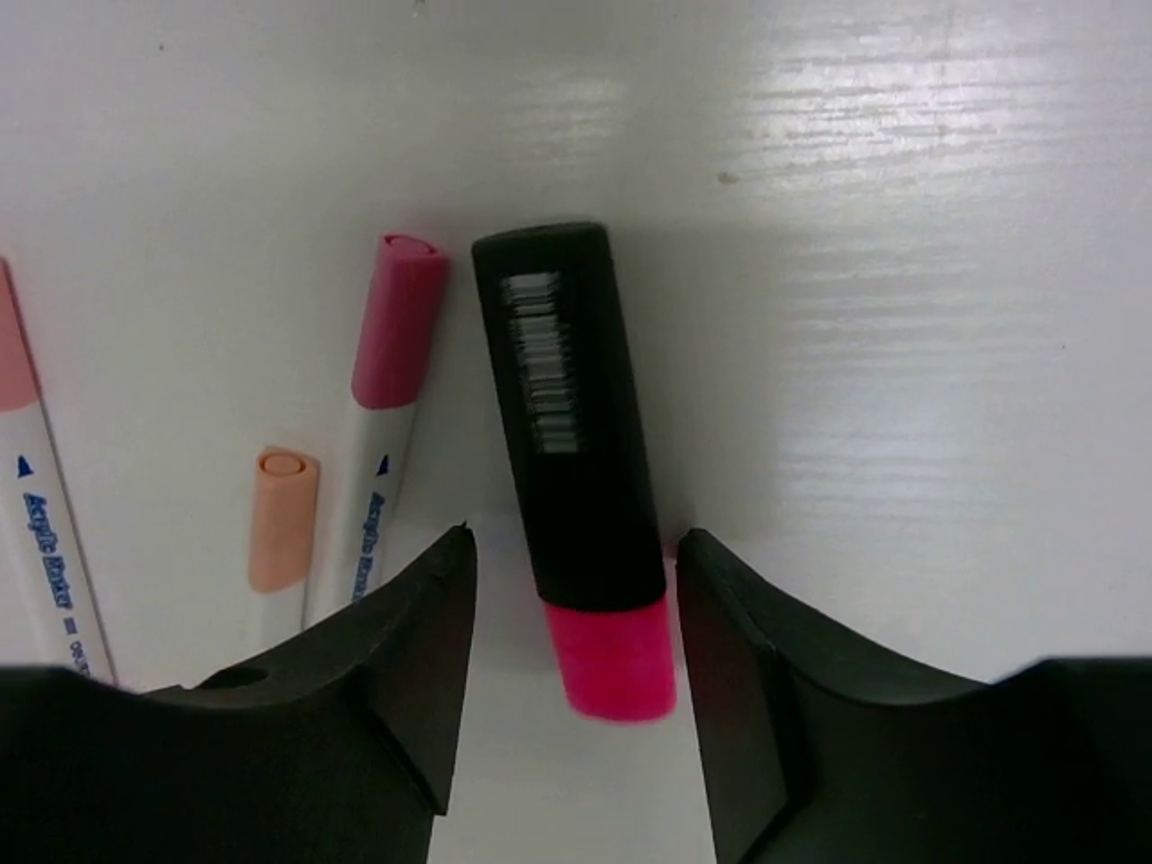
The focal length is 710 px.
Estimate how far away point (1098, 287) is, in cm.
11.9
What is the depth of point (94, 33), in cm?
11.5
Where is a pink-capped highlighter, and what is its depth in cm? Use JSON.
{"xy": [409, 279], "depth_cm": 12.2}
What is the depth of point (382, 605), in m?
0.10
